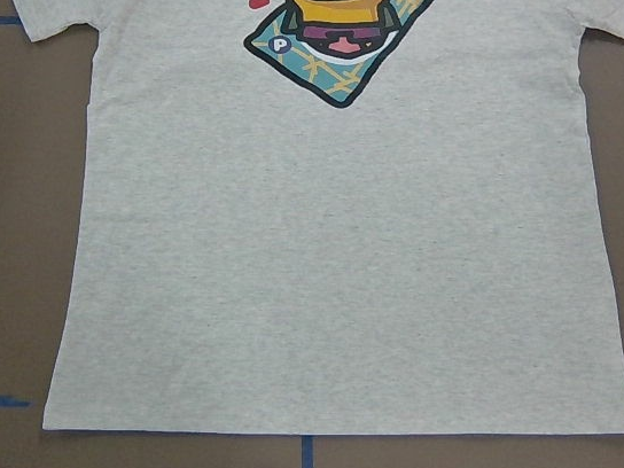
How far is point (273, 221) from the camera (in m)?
0.817
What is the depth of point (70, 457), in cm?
73.7
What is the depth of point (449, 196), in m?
0.825
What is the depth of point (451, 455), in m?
0.739
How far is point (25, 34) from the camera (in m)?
0.888
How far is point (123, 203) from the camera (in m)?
0.821
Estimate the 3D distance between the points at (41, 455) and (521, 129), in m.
0.569
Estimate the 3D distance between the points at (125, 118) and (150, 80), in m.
0.049
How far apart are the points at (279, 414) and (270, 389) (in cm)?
2.4
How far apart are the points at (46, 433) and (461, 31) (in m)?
0.582
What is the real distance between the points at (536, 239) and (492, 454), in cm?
21.0
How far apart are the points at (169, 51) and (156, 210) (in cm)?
18.0
